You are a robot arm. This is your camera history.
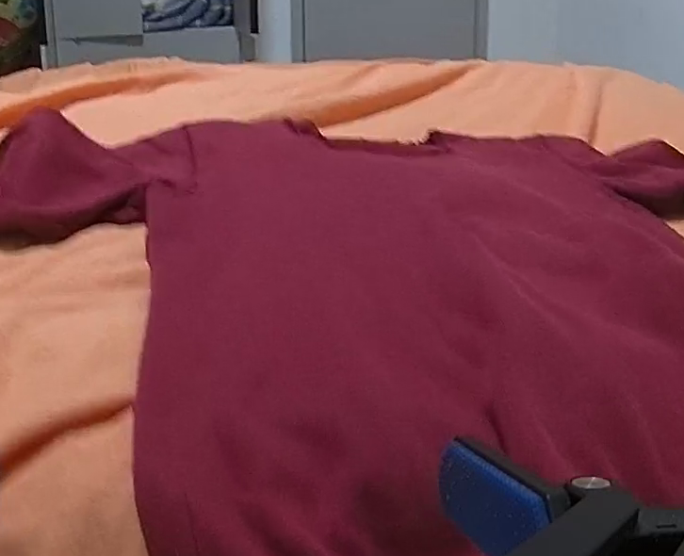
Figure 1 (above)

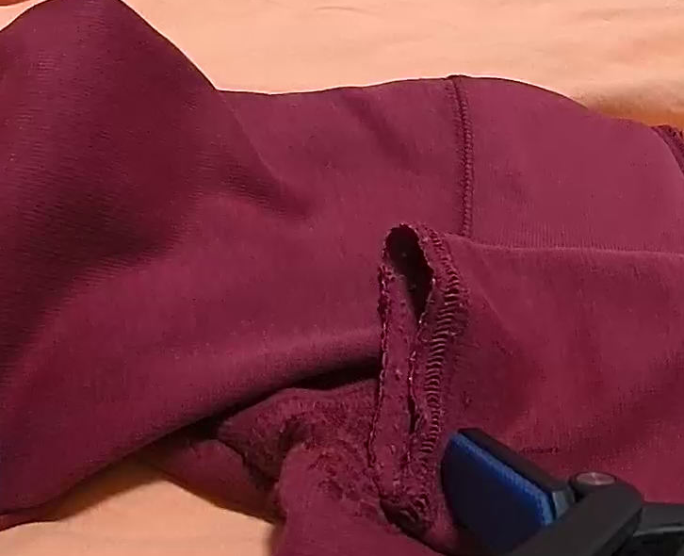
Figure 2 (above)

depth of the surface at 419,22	36 cm
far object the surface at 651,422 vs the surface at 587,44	the surface at 587,44
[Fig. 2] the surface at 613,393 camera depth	16 cm
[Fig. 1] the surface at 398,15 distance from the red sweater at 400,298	299 cm
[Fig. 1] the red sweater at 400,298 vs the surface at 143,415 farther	the red sweater at 400,298
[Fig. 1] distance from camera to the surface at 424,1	308 cm
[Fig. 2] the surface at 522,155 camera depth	22 cm
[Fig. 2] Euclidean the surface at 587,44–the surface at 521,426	28 cm
